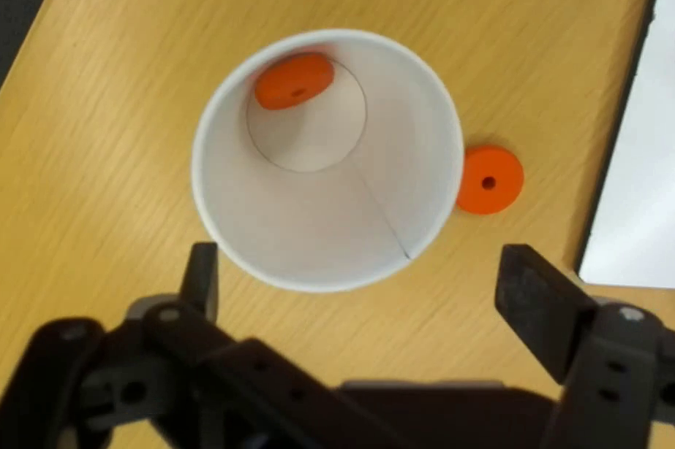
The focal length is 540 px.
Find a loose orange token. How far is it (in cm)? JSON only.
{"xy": [501, 174], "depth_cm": 27.1}
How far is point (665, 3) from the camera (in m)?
0.25
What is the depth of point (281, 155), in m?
0.28
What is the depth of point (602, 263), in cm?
29.1
